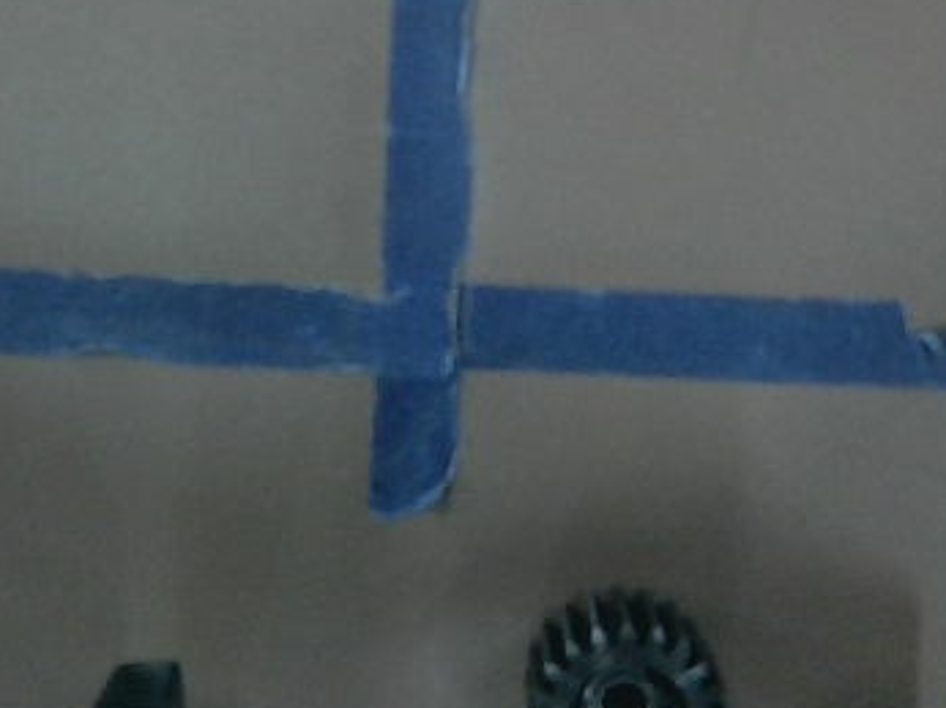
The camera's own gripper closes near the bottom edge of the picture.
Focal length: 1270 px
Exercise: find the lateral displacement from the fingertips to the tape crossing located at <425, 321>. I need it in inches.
Left by 0.7 inches.
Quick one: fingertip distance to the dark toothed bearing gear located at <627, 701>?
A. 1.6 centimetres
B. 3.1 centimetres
A
